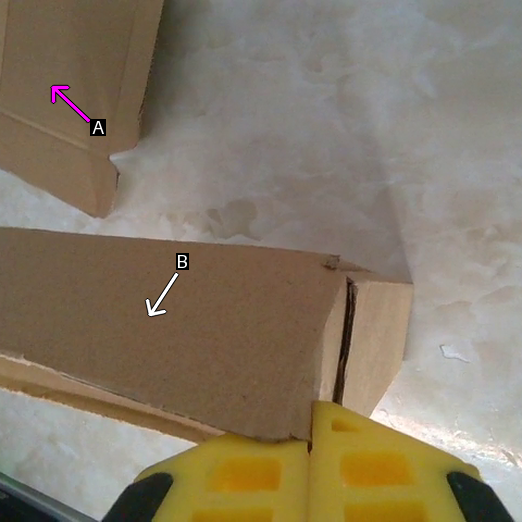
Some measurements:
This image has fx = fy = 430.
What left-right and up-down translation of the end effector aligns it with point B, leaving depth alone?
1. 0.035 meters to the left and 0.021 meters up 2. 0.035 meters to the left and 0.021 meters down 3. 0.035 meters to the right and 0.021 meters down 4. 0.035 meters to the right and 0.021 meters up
1.
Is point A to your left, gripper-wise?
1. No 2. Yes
2.
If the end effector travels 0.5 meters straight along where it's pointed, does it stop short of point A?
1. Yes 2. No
2.
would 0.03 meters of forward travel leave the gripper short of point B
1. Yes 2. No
2.
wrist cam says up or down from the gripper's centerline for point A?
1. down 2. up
2.
